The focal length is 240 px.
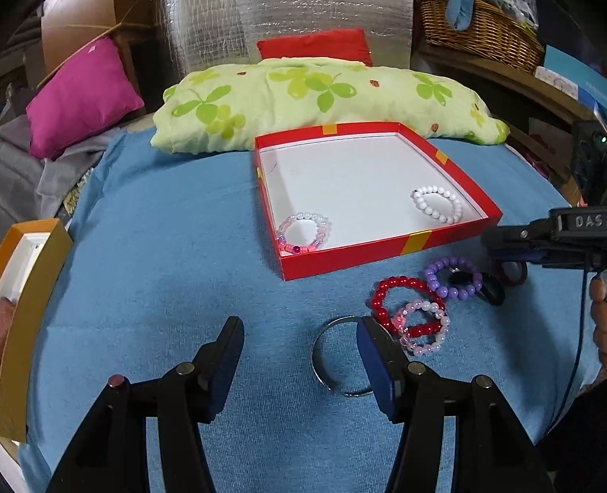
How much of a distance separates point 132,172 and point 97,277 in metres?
0.271

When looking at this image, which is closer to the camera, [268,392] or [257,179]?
[268,392]

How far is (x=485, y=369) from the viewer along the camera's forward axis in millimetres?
139

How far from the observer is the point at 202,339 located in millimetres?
175

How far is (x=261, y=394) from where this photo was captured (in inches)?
5.80

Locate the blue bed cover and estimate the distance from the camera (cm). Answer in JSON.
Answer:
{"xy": [171, 264], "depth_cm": 23.2}

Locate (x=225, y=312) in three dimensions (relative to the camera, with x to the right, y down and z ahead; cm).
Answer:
(-6.6, 5.5, 19.2)

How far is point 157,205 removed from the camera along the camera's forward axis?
31.3cm

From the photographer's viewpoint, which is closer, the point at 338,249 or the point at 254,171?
the point at 338,249

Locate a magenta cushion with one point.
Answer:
(80, 98)

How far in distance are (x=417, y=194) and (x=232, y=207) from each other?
0.227m

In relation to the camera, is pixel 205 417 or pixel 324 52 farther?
pixel 324 52

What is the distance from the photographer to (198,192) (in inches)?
12.63

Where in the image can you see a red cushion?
(318, 45)

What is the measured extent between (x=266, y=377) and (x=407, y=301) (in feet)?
0.420

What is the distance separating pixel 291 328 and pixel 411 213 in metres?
0.184

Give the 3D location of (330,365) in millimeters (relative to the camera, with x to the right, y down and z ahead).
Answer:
(20, 85, 160)

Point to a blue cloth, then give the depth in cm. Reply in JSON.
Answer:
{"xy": [159, 233], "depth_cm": 26.8}

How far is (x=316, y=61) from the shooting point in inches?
23.54

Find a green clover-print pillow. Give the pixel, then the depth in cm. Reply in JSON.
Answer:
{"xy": [299, 98], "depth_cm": 36.4}

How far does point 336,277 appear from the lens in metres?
0.211

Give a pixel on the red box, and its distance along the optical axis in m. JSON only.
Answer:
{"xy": [413, 247], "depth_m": 0.216}

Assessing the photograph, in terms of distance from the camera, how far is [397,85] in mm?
366
